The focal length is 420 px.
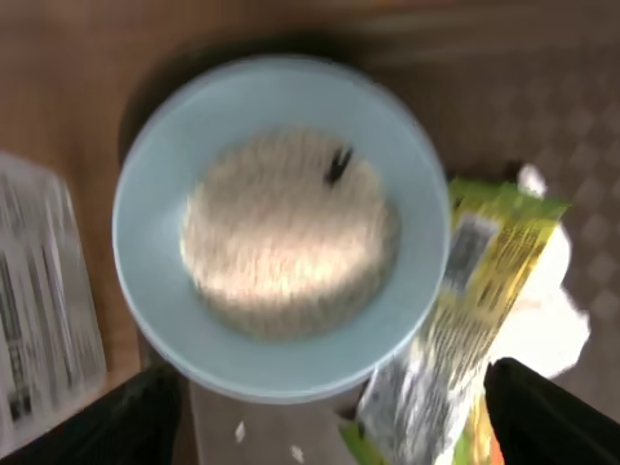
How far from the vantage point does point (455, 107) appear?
19.8cm

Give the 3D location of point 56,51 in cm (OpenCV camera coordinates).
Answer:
(-12.5, -9.0, 21.3)

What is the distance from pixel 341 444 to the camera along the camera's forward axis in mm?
195

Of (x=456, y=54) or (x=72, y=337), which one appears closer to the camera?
(x=72, y=337)

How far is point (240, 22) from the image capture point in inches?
8.17

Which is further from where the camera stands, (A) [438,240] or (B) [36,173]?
(B) [36,173]

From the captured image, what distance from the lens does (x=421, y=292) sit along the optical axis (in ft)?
0.51

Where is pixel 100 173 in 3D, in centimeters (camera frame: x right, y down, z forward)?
(-10.1, -2.8, 20.8)

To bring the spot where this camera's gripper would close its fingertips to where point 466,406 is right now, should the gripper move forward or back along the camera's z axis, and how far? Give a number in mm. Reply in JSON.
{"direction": "forward", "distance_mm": 56}

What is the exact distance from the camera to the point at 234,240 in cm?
18.5

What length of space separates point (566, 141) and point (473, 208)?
67 mm

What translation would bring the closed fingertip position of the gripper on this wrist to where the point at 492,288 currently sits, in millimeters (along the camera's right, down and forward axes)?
(63, -13, 57)

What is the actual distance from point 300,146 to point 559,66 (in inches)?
5.19

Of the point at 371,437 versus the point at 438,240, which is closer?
the point at 438,240

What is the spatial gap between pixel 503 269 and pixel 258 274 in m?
0.10

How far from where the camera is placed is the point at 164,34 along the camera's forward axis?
0.688ft

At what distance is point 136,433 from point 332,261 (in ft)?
0.39

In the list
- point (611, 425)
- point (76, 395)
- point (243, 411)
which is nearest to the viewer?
point (611, 425)

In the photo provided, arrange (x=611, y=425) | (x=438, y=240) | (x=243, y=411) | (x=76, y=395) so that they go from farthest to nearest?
(x=243, y=411)
(x=76, y=395)
(x=438, y=240)
(x=611, y=425)

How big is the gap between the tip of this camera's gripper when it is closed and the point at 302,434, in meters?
0.12

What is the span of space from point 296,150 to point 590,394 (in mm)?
179

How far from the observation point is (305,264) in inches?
7.26

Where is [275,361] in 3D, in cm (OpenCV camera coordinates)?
(-1.4, 5.2, 17.2)

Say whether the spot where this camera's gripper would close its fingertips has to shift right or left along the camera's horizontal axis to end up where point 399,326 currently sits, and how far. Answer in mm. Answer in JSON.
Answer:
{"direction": "right", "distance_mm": 29}

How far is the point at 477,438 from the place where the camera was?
0.16 metres

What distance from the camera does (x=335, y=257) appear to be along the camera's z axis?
185mm

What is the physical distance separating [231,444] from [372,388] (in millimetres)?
71
